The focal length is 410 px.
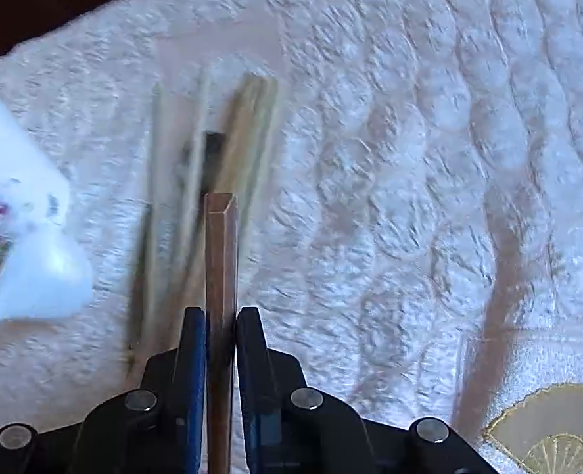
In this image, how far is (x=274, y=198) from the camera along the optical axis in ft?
0.678

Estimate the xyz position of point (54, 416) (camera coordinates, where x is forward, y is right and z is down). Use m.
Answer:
(0.185, -0.129, 0.105)

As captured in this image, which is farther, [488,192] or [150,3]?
[150,3]

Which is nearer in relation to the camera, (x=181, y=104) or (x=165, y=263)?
(x=165, y=263)

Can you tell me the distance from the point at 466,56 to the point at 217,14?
6.46 inches

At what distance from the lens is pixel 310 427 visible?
7.5cm

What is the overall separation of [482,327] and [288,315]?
85mm

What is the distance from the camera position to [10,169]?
7.94 inches

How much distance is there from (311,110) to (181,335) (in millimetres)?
162

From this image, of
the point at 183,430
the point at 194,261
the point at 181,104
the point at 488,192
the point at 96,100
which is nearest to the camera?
the point at 183,430

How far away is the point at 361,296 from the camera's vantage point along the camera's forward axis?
0.172m

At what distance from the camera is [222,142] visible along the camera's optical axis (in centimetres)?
22.2

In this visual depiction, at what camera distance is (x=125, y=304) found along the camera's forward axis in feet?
0.677

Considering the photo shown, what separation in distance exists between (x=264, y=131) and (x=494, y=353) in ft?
0.541

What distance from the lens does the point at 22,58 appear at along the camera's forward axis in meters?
0.306

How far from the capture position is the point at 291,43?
23.4 centimetres

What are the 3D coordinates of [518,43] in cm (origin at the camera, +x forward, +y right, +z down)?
(18.6, 13.5, -10.4)

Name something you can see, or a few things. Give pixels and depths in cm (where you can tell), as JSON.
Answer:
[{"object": "white ceramic spoon", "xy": [41, 284]}, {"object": "brown-handled fork", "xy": [223, 278], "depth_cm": 12.2}]
